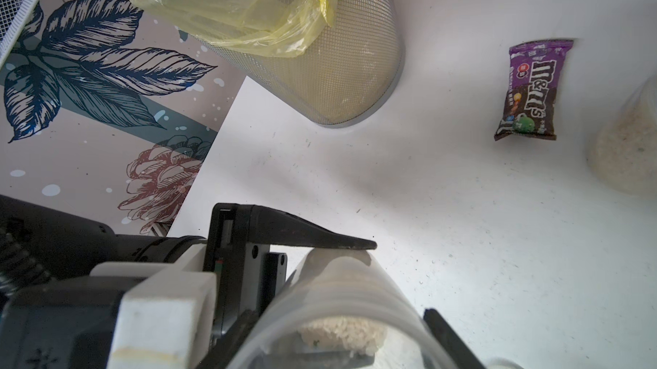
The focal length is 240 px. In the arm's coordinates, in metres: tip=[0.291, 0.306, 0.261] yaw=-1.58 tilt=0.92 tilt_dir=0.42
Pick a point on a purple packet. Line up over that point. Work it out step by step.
Purple packet: pixel (538, 58)
Going straight down, the gripper lands at: (437, 291)
Gap right in the picture ~ 0.149 m
Gap up in the picture ~ 0.247 m
Picture right, in the arm's axes = (cos(yaw), sin(yaw)) = (cos(-1.58), sin(-1.58)) = (-0.009, -1.000)
Picture up, in the arm's axes = (-sin(yaw), cos(yaw)) = (1.000, -0.009)
Move = gap right * picture right + gap up * picture up = 0.149 * (-0.009, -1.000) + 0.247 * (1.000, -0.009) = (0.246, -0.151) m
Target = tip + move = (0.291, 0.306) + (0.246, -0.151) = (0.537, 0.155) m
Distance to move = sqrt(0.246**2 + (-0.151)**2) = 0.289 m
Lined up before moving (within 0.02 m)? 0.289 >= 0.02, so no
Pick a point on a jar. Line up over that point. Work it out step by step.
Jar: pixel (628, 148)
Going straight down, the gripper lands at: (437, 291)
Gap right in the picture ~ 0.174 m
Gap up in the picture ~ 0.111 m
Picture right, in the arm's axes = (cos(yaw), sin(yaw)) = (cos(-1.58), sin(-1.58)) = (-0.009, -1.000)
Picture up, in the arm's axes = (-sin(yaw), cos(yaw)) = (1.000, -0.009)
Move = gap right * picture right + gap up * picture up = 0.174 * (-0.009, -1.000) + 0.111 * (1.000, -0.009) = (0.109, -0.175) m
Target = tip + move = (0.291, 0.306) + (0.109, -0.175) = (0.400, 0.131) m
Distance to move = sqrt(0.109**2 + (-0.175)**2) = 0.206 m
Lined up before moving (within 0.02 m)? 0.206 >= 0.02, so no
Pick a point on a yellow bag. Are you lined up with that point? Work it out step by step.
Yellow bag: pixel (215, 2)
Going straight down, the gripper lands at: (437, 291)
Gap right in the picture ~ -0.097 m
Gap up in the picture ~ 0.198 m
Picture right, in the arm's axes = (cos(yaw), sin(yaw)) = (cos(-1.58), sin(-1.58)) = (-0.009, -1.000)
Picture up, in the arm's axes = (-sin(yaw), cos(yaw)) = (1.000, -0.009)
Move = gap right * picture right + gap up * picture up = -0.097 * (-0.009, -1.000) + 0.198 * (1.000, -0.009) = (0.199, 0.095) m
Target = tip + move = (0.291, 0.306) + (0.199, 0.095) = (0.490, 0.401) m
Distance to move = sqrt(0.199**2 + 0.095**2) = 0.221 m
Lined up (within 0.02 m)? 0.221 >= 0.02, so no
